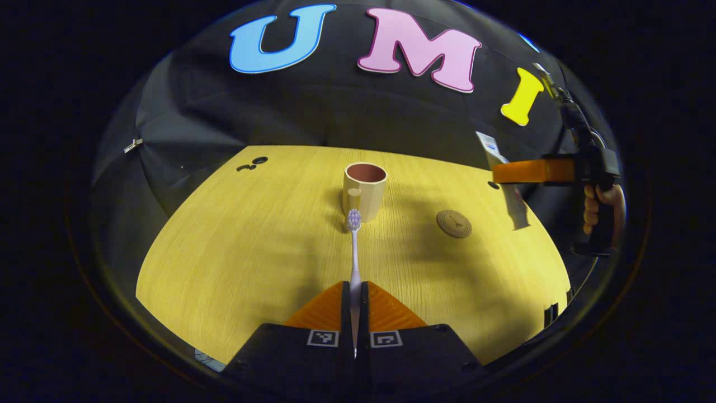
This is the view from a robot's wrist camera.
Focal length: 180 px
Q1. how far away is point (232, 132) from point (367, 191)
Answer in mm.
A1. Somewhere around 568 mm.

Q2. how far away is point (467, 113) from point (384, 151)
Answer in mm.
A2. Somewhere around 339 mm.

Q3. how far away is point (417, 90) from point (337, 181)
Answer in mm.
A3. Somewhere around 381 mm.

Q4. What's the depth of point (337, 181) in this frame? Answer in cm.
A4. Maybe 43.8 cm.

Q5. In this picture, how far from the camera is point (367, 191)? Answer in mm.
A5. Point (367, 191) sits about 293 mm away.

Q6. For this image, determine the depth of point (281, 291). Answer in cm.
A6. Somewhere near 21.1 cm.

